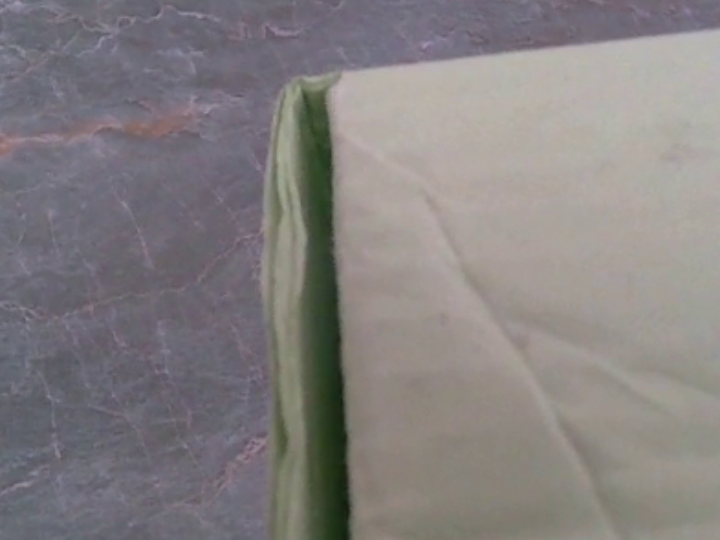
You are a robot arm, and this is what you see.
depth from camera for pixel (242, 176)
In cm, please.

23.3 centimetres

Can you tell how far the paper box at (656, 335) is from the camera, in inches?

2.1 inches

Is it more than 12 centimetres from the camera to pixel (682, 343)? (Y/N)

N

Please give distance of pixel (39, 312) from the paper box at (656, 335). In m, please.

0.172 metres

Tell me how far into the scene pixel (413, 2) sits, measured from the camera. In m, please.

0.304 metres

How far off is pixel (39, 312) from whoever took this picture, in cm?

19.0 centimetres

